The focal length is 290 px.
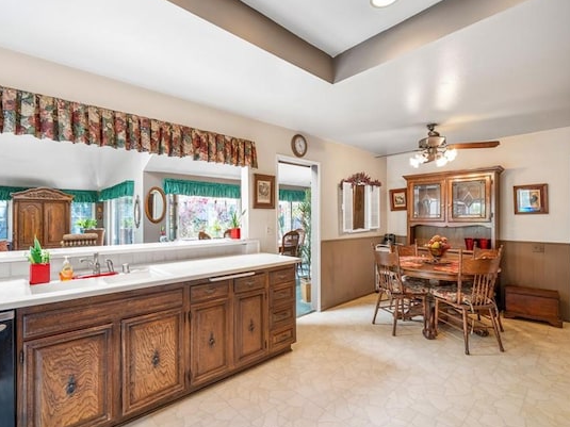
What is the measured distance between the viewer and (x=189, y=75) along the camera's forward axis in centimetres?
224

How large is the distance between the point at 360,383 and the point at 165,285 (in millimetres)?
1692

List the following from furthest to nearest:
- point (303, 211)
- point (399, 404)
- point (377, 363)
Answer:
point (303, 211) > point (377, 363) > point (399, 404)

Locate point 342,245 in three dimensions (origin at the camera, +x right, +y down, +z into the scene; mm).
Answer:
(871, 497, 4504)

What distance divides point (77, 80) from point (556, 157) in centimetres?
539

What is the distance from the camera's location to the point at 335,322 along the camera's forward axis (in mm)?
3662

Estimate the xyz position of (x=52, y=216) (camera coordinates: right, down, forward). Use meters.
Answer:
(-4.12, 0.06, 4.84)

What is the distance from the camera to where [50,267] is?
1940 mm

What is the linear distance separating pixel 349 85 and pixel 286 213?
5.96m

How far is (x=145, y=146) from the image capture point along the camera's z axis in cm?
238

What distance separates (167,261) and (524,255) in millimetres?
4622

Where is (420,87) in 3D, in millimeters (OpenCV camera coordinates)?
(1151, -1078, 2569)

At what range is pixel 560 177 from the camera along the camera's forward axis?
12.8ft

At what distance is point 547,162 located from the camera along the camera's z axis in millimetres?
4013

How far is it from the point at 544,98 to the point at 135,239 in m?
5.83

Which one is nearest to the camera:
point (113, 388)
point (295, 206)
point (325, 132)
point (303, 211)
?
point (113, 388)

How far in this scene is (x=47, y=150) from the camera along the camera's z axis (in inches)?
169

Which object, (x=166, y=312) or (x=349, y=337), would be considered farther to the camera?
(x=349, y=337)

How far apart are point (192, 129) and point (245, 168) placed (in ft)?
2.50

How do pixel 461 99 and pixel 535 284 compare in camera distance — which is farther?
pixel 535 284

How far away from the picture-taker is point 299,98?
8.98ft

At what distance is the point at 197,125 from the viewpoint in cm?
281

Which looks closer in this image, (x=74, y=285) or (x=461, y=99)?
(x=74, y=285)
